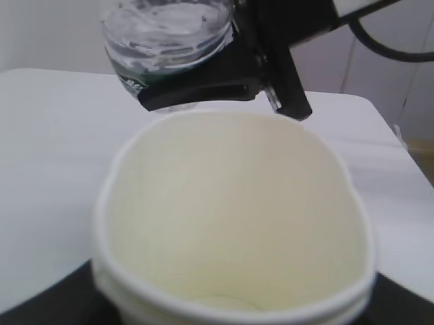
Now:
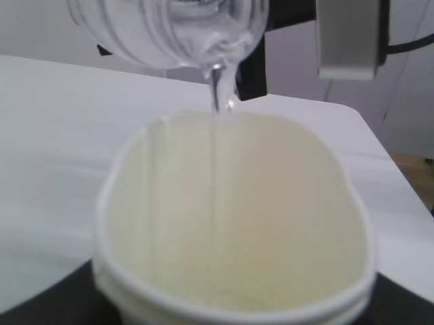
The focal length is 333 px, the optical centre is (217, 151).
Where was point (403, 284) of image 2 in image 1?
[412, 268]
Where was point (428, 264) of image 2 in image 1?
out of view
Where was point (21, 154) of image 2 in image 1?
[51, 160]
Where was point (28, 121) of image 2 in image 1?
[55, 128]
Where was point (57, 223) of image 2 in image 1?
[88, 221]
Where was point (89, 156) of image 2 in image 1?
[112, 159]
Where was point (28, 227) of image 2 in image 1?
[62, 226]
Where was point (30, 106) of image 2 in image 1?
[56, 114]
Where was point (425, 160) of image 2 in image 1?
out of view
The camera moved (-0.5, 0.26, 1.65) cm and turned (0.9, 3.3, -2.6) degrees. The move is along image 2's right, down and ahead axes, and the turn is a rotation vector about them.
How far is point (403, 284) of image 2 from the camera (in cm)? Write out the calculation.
Same point in image 1: (412, 268)
Lens distortion: small
Without the rotation = (412, 268) rotated by (-0.9, -3.3, 2.6) degrees = (383, 278)
Shift in x = 383 - 403 = -20 px
Pixels from centre = 383 - 217 = 166 px
Depth = (focal length × move right - pixels from centre × move ahead) / shift = (333 × (-0.5) - 166 × 1.65) / (-20) = (-166.5 - 273.9) / (-20) = -440.4 / (-20) = 22.0 cm
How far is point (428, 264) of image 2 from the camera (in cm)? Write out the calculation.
Same point in image 1: out of view, so can't triangulate
Depth ≈ 23.6 cm
